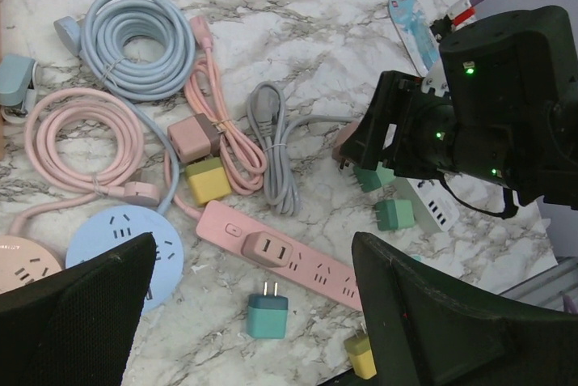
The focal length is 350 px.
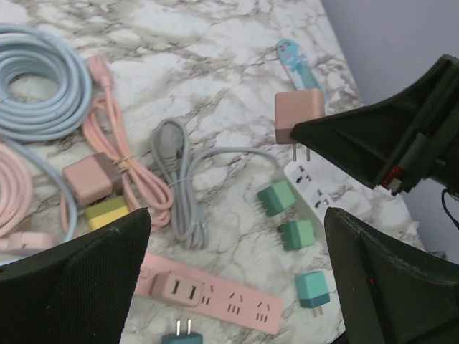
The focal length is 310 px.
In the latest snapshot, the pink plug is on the left.
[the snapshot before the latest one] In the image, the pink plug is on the left.
